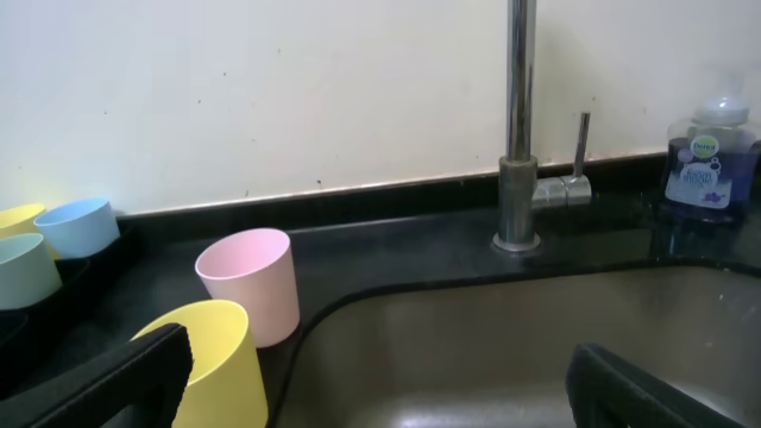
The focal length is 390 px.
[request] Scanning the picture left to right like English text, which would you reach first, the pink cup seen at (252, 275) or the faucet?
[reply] the pink cup
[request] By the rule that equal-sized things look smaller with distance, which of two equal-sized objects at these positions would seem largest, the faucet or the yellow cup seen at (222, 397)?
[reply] the yellow cup
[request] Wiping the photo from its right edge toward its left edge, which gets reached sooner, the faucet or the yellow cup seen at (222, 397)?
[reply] the faucet
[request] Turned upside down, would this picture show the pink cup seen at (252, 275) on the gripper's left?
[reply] no
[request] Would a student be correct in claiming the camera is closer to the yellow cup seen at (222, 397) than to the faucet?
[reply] yes
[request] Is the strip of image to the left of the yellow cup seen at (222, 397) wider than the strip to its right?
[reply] no
